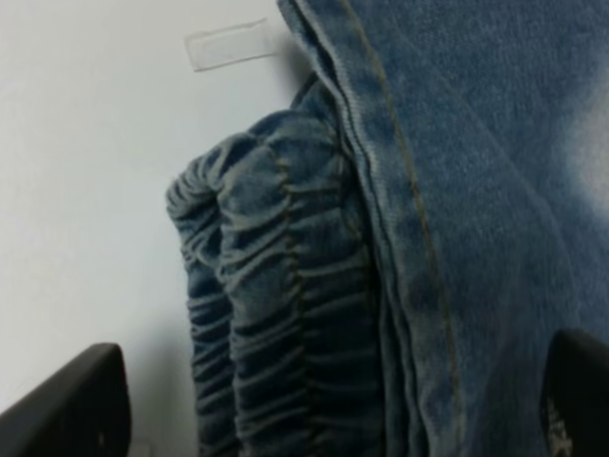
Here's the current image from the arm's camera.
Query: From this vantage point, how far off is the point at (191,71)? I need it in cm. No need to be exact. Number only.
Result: 18
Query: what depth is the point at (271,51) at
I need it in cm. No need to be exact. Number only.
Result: 19
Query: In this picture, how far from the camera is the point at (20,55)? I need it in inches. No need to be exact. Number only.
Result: 6
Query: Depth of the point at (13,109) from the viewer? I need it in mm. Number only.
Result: 157
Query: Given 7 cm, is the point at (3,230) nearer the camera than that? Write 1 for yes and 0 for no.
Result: 0
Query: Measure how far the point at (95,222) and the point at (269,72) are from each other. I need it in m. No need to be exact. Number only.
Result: 0.07
